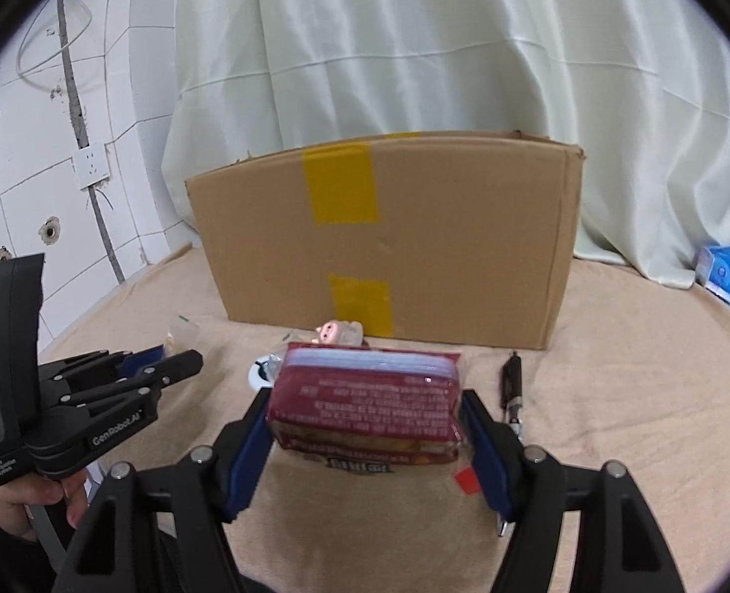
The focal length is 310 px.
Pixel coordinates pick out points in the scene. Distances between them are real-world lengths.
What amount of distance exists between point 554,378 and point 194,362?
0.271m

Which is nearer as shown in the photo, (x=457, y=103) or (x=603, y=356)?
(x=603, y=356)

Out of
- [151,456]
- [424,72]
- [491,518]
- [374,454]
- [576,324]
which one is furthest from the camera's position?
[424,72]

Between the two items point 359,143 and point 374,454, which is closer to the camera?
point 374,454

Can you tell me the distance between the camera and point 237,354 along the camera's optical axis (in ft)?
0.899

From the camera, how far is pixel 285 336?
271 millimetres

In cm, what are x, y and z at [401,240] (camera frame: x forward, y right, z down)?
(21.4, 2.6, -4.0)

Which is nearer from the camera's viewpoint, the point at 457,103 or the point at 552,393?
the point at 552,393

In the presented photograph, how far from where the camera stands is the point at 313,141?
17.12 inches

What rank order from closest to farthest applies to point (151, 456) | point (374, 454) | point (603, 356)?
point (374, 454), point (151, 456), point (603, 356)

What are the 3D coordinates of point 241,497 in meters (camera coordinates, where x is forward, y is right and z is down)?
(0.064, -0.033, 0.053)

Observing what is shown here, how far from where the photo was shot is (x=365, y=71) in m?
0.361

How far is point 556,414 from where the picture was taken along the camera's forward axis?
0.170 metres

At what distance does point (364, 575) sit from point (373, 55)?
55.1 cm

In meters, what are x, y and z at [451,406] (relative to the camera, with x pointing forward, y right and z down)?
(0.091, 0.028, 0.035)

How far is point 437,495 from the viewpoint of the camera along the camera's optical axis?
0.142 metres

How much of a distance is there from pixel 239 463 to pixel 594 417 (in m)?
0.220

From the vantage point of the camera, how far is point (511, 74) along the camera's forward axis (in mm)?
265

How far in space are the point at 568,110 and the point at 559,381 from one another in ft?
1.120

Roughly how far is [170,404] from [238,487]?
217mm

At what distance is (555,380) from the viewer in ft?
0.640

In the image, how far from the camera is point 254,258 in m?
0.266

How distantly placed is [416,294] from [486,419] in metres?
0.152
